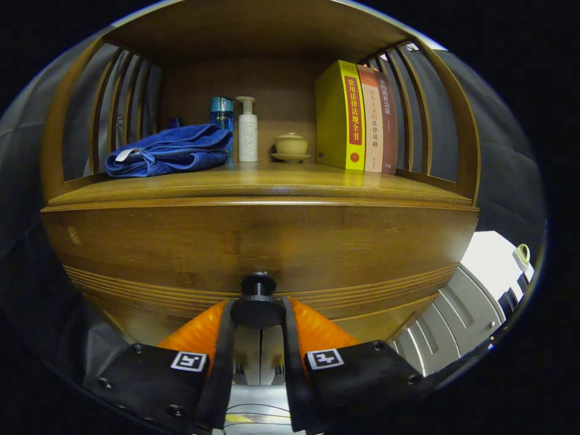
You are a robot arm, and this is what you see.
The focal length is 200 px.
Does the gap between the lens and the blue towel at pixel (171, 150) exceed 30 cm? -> no
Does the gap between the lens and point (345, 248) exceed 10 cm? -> yes
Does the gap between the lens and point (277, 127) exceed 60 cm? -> no
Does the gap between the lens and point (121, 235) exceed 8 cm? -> yes
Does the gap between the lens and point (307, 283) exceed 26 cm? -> no
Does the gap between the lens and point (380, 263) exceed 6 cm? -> yes
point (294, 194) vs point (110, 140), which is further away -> point (110, 140)
